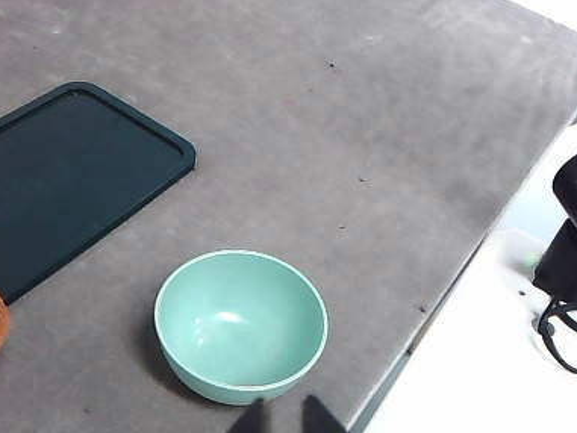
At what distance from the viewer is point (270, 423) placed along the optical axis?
1.571ft

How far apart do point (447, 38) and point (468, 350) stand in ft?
1.653

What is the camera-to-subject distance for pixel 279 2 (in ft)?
2.971

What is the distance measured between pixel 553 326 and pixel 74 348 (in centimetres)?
39.1

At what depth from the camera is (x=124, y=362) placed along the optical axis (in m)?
0.492

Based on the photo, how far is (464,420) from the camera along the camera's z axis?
50.9cm

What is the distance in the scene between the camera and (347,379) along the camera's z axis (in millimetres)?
516

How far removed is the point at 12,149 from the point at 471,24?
2.076ft

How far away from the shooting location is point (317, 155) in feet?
2.298

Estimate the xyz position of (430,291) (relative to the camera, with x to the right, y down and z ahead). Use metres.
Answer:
(0.124, 0.065, 0.595)

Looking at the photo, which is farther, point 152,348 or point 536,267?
point 536,267

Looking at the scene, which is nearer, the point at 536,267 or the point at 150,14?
the point at 536,267

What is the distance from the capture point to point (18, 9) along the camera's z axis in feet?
2.576

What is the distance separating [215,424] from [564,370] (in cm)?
28.9

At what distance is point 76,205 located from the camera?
586mm

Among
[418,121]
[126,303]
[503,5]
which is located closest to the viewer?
[126,303]

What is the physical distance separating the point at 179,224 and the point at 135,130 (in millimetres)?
127

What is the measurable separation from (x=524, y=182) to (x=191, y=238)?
365 mm

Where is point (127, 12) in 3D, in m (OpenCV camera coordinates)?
(-0.188, -0.238, 0.822)

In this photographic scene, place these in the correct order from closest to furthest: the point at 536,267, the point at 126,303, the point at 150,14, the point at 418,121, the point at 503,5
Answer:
1. the point at 126,303
2. the point at 536,267
3. the point at 418,121
4. the point at 150,14
5. the point at 503,5

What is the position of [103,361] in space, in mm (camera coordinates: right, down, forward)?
(-133, 104, 490)

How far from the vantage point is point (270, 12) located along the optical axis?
34.74 inches

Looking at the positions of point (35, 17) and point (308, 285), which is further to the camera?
point (35, 17)
